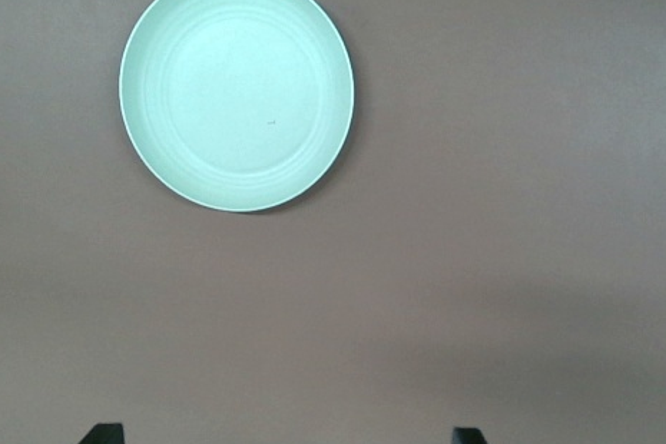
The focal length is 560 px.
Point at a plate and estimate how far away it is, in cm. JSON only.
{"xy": [238, 88], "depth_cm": 55.3}
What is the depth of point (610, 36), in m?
0.53
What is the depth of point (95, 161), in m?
0.58
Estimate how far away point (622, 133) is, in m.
0.55
